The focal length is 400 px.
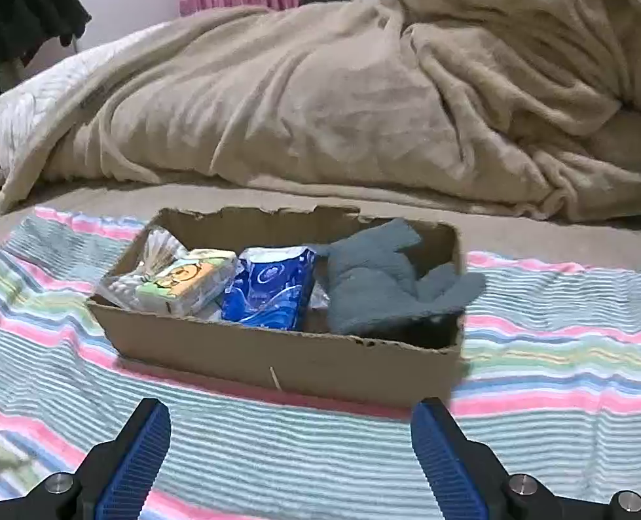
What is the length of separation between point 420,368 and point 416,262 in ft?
0.382

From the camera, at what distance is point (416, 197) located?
49.5cm

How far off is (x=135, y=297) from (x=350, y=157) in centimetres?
32.1

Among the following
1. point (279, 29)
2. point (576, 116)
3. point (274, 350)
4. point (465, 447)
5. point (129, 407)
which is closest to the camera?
point (465, 447)

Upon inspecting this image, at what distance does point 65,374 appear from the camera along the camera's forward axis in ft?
0.871

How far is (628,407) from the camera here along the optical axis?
0.220 meters

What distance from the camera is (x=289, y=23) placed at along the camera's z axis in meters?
0.642

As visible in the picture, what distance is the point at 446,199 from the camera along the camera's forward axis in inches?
19.38

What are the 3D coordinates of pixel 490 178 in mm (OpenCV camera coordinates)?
(206, -102, 454)

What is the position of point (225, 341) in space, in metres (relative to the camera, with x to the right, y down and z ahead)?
(-0.057, 0.048, 0.234)

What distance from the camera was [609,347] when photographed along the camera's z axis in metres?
0.258

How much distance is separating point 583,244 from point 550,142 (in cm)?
13.2

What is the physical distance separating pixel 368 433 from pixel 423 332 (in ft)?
0.236

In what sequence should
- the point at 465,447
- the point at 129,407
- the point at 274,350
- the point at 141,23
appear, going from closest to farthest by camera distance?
the point at 465,447, the point at 274,350, the point at 129,407, the point at 141,23

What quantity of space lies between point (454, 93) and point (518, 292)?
0.257 meters

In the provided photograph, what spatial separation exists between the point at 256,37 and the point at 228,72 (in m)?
0.135

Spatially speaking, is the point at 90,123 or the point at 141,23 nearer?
the point at 90,123

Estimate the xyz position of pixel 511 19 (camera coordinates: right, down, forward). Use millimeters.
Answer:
(238, -299, 393)

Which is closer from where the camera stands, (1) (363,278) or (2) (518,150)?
(1) (363,278)

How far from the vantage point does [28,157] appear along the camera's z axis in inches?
21.33

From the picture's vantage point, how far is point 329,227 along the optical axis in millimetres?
315

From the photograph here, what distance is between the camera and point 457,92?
43.9 cm

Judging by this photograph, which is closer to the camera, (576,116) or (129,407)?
(129,407)
